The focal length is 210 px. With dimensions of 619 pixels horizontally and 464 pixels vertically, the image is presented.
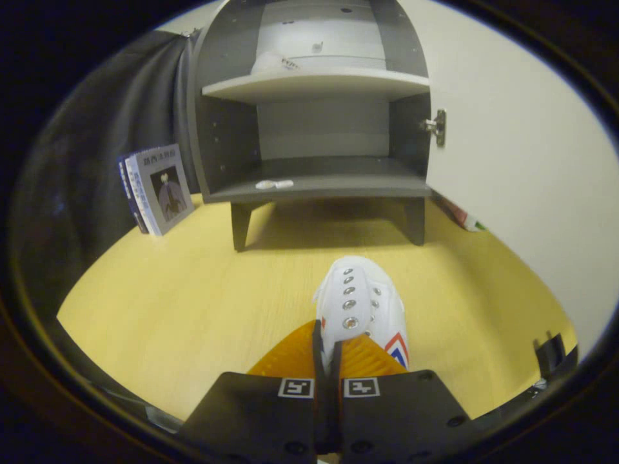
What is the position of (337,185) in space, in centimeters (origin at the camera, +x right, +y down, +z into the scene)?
(3.8, -7.5, 28.7)

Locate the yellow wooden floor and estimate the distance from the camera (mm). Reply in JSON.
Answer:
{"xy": [182, 296], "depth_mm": 277}

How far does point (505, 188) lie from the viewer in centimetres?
12.0

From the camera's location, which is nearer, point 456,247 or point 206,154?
point 206,154

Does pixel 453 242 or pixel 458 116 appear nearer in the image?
pixel 458 116

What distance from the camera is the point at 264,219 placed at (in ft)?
1.606

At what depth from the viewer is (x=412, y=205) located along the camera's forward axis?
33.6 cm

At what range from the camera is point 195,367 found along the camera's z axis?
0.168m

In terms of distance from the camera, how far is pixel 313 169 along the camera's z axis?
385mm

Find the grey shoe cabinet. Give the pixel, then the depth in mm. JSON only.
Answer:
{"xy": [311, 187], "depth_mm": 286}

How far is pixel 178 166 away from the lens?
49.0cm

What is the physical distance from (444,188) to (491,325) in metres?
0.224

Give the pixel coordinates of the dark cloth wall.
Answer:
(104, 129)

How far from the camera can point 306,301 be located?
0.262m

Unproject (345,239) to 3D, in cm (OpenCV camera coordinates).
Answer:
(6.7, 1.6, 39.0)

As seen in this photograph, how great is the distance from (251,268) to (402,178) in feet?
0.979

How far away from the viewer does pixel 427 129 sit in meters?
0.226

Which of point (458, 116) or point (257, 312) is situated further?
point (257, 312)

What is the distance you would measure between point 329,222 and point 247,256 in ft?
0.632

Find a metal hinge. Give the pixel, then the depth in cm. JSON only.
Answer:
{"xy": [437, 127], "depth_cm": 20.8}

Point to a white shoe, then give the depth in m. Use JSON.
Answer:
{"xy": [359, 303], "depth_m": 0.135}

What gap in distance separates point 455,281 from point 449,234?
15.7cm
